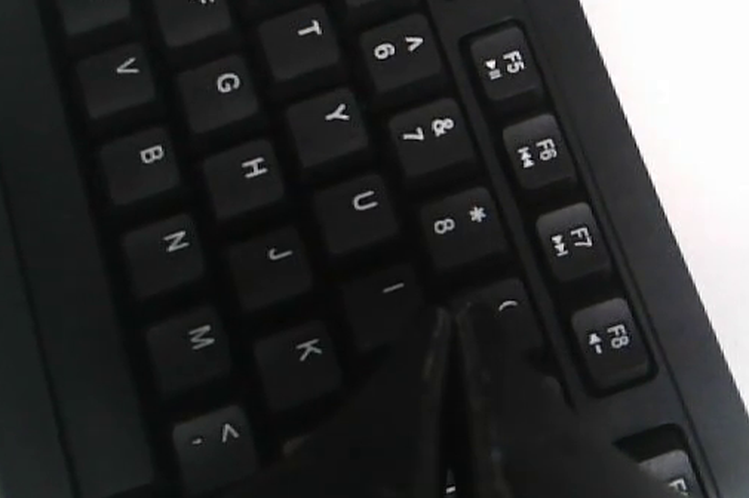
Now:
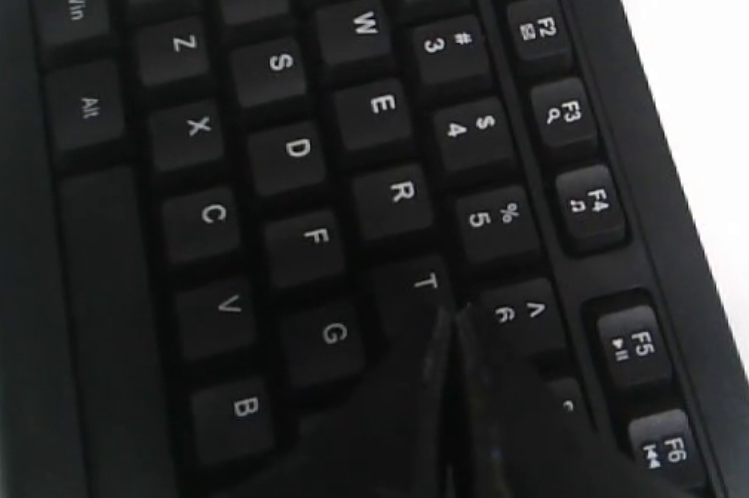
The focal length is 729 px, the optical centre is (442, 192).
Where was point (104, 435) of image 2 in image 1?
[23, 193]
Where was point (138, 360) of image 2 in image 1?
[47, 125]
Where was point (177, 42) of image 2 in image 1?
out of view
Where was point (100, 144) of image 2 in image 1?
out of view
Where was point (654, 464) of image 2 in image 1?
[528, 164]
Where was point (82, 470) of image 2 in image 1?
[7, 227]
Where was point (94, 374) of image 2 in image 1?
[8, 142]
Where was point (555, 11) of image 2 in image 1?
out of view
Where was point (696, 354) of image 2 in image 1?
[565, 70]
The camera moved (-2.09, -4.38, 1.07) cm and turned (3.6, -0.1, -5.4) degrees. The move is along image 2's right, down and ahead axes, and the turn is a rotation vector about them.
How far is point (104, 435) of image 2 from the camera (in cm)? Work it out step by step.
In image 1: (23, 193)
Lens distortion: small
Without the rotation = (23, 193) rotated by (-3.6, 0.1, 5.4) degrees = (24, 199)
Shift in y = 199 - 435 = -236 px
Pixels from centre = 199 - 192 = 7 px
Depth = (focal length * move down - pixels from centre * move ahead) / shift = (729 * (-4.38) - 7 * 1.07) / (-236) = (-3193.02 - 7.49) / (-236) = -3200.51 / (-236) = 13.6 cm
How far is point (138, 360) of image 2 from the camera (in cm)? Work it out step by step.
In image 1: (47, 125)
Lens distortion: small
Without the rotation = (47, 125) rotated by (-3.6, 0.1, 5.4) degrees = (57, 134)
Shift in y = 134 - 360 = -226 px
Pixels from centre = 134 - 192 = -58 px
Depth = (focal length * move down - pixels from centre * move ahead) / shift = (729 * (-4.38) - (-58) * 1.07) / (-226) = (-3193.02 - (-62.06)) / (-226) = -3130.96 / (-226) = 13.9 cm
